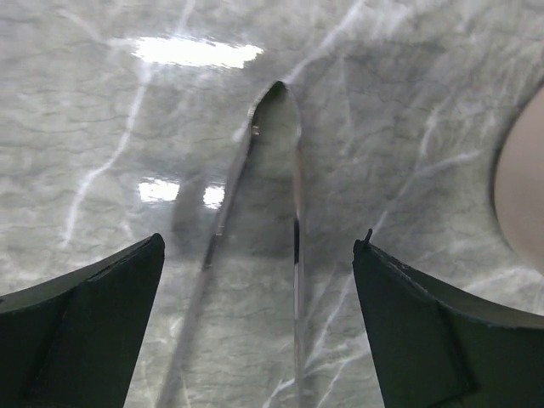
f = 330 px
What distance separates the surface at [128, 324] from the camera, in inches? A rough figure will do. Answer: 4 in
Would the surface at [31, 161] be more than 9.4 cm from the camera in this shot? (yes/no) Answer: yes
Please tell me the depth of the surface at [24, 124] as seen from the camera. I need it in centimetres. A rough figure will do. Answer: 15 cm
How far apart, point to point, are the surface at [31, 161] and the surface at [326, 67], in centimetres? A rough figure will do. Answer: 14 cm
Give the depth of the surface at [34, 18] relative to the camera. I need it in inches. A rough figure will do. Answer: 5 in
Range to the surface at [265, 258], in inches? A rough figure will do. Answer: 7 in
